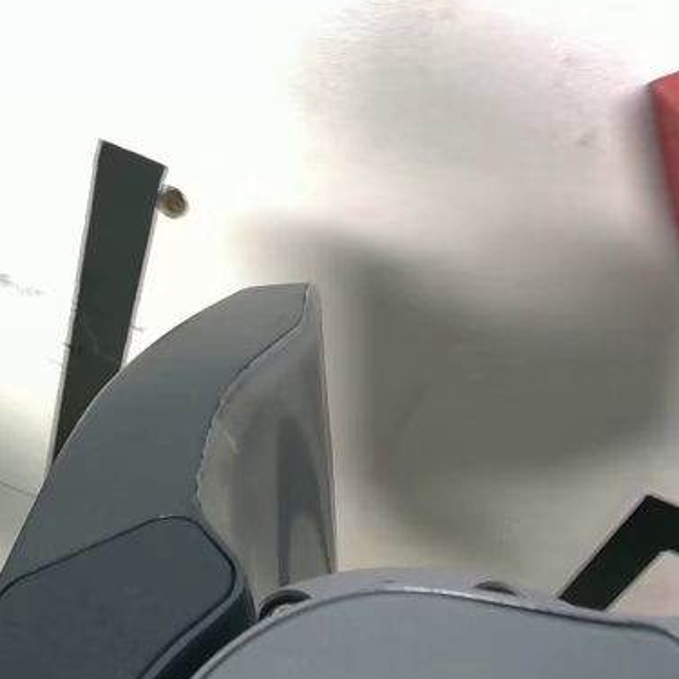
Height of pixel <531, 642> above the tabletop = 14.5 cm
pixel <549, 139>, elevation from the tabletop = 0.0 cm
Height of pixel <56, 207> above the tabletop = 0.0 cm
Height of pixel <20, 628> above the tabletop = 14.6 cm
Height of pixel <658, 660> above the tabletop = 14.5 cm
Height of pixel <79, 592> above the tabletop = 14.1 cm
